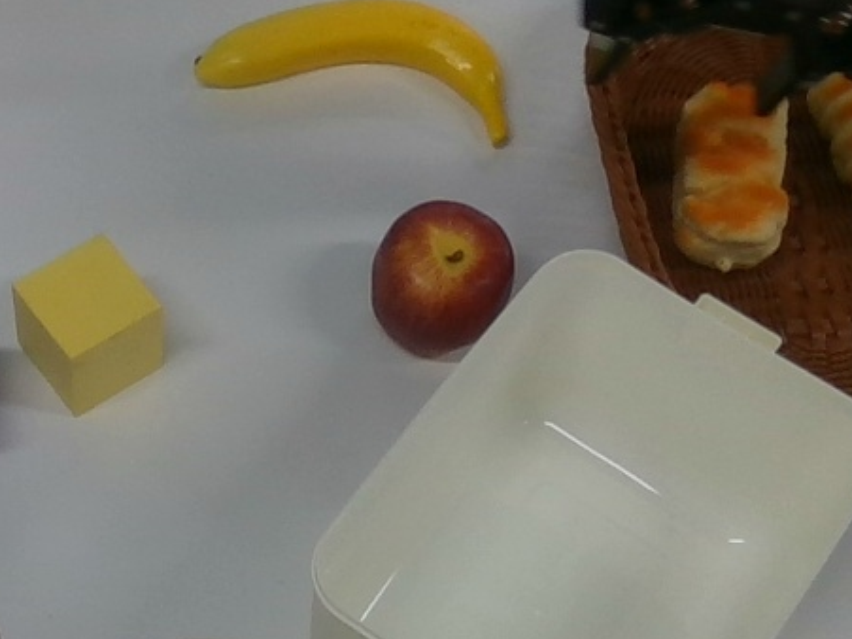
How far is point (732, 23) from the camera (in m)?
0.80
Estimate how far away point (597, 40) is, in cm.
83.6
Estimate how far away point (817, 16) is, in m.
0.79
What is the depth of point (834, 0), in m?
0.74
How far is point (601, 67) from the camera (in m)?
0.84
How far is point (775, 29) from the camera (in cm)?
80.2
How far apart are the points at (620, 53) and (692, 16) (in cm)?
4.8
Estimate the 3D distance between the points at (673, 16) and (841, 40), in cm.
9.9
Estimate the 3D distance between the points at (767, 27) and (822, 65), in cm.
4.4
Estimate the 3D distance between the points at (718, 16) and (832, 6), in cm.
5.5
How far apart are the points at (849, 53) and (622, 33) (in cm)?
11.6
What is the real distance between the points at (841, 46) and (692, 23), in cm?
9.1
